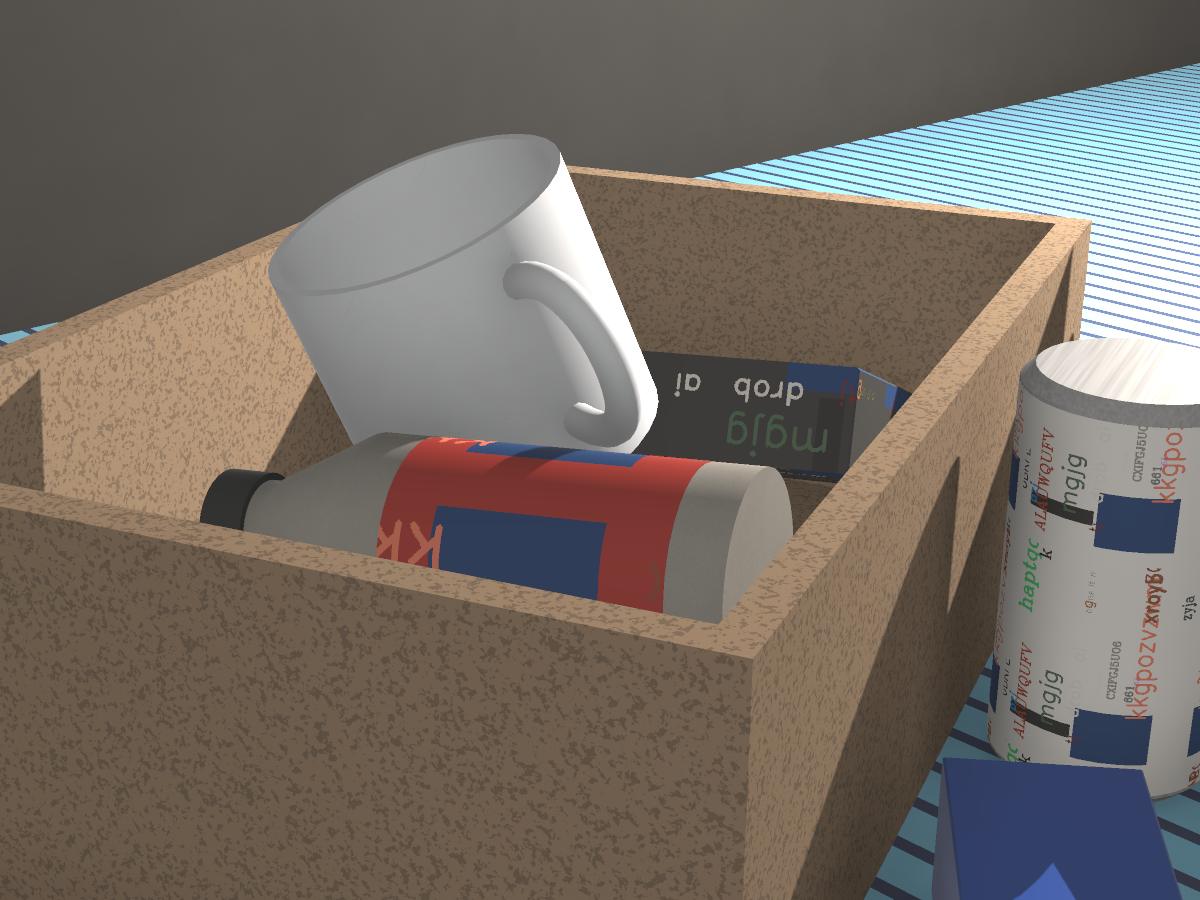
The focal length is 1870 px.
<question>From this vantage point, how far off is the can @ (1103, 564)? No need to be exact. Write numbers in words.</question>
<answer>fifty-one centimetres</answer>
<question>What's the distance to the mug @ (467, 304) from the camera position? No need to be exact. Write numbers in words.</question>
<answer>fifty centimetres</answer>
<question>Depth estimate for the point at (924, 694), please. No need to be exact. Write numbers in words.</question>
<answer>fifty-three centimetres</answer>
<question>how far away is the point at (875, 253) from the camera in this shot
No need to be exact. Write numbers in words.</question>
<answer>seventy-one centimetres</answer>
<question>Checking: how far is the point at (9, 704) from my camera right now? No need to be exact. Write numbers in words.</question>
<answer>forty-five centimetres</answer>
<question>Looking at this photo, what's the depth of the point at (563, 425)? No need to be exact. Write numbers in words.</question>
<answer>fifty-two centimetres</answer>
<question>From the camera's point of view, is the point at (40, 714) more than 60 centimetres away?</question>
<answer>no</answer>
